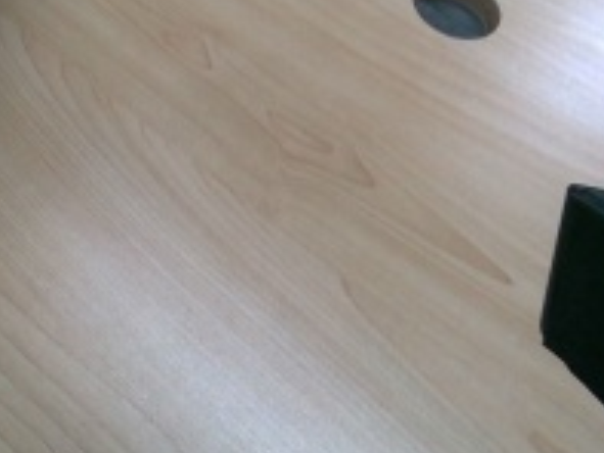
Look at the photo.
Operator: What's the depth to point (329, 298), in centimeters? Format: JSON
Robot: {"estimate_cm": 28.7}
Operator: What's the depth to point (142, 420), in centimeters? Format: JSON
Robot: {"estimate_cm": 24.9}
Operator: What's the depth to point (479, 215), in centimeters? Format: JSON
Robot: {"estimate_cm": 32.3}
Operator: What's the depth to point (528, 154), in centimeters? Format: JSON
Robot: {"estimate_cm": 34.5}
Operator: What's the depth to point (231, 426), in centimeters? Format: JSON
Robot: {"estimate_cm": 25.6}
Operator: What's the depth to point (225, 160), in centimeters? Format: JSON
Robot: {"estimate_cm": 30.5}
